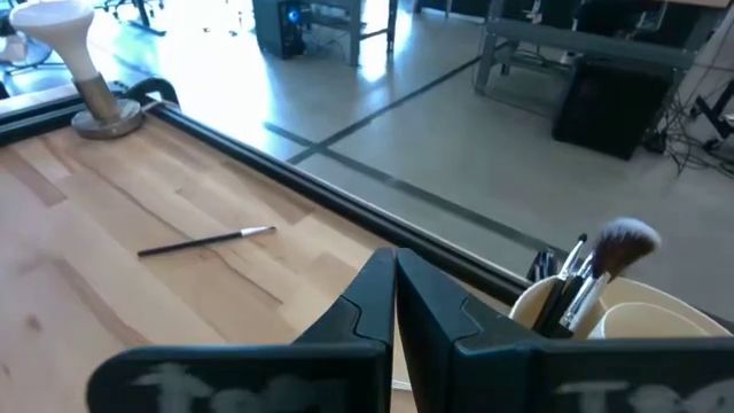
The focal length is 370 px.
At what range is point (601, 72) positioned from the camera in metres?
2.044

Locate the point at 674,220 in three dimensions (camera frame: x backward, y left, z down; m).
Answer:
(-1.754, -1.476, 0.088)

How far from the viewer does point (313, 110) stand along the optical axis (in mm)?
2558

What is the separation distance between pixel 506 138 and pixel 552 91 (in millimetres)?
926

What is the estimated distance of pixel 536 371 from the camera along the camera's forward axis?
39 mm

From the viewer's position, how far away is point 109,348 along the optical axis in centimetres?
29.8

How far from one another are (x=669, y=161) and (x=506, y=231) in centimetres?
131.9

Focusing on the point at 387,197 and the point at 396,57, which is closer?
the point at 387,197

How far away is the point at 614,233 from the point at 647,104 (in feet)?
7.594

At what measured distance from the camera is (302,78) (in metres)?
2.994

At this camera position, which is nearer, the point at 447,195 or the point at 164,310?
the point at 164,310

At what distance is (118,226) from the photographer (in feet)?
1.349

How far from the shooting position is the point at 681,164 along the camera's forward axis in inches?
84.37

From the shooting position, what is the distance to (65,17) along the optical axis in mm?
473

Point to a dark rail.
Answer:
(334,201)

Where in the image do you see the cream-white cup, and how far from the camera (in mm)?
[642, 316], 209 mm

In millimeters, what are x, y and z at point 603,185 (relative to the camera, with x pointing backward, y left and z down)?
(-1969, -1273, -91)

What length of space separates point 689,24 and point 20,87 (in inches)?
167.87

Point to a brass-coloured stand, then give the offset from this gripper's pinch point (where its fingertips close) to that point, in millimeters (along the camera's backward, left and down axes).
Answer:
(99, 99), offset (-442, 407, -172)

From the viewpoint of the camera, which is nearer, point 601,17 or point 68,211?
point 68,211
